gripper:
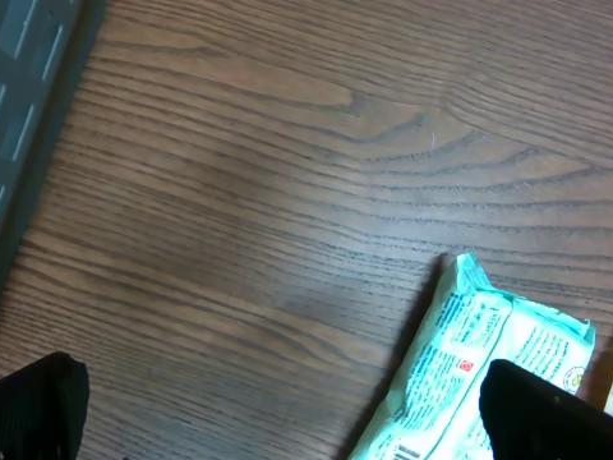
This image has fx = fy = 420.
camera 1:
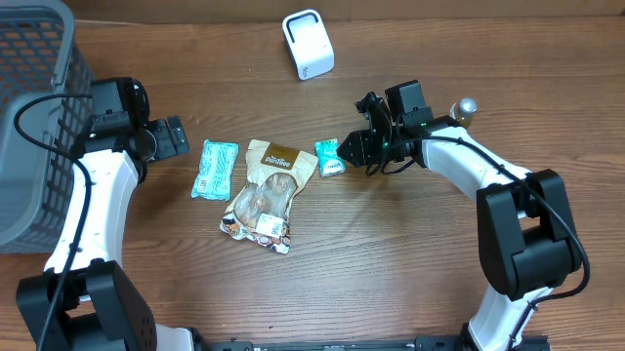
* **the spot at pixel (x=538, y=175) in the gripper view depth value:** 22.4 cm
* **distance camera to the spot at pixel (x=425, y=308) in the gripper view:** 21.7 cm
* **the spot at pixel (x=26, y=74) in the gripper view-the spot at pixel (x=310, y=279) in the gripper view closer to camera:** the spot at pixel (x=26, y=74) in the gripper view
